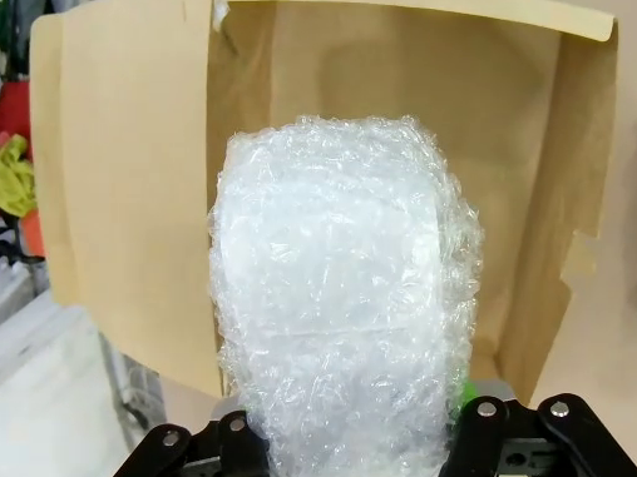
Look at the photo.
1. Report the depth value at the point at (38, 253). Answer in inches.
52.1 inches
2. Is the point at (163, 472) or is the point at (600, 268) the farther one from the camera?
the point at (600, 268)
3. Is the point at (25, 209) located more distant from the camera compared to the point at (339, 203)?
yes
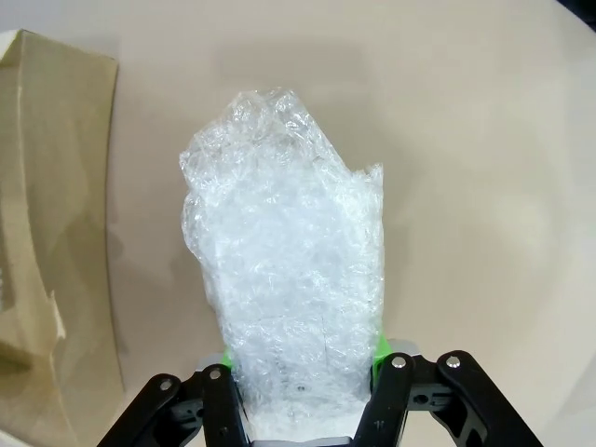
4. Report the depth value at the point at (390, 34). Answer in inches.
6.4 inches
5. Is the point at (433, 304) or is the point at (382, 47) the farther one from the camera?
the point at (433, 304)
6. Is the point at (320, 314) located more distant from the camera compared to the point at (467, 167)?
no
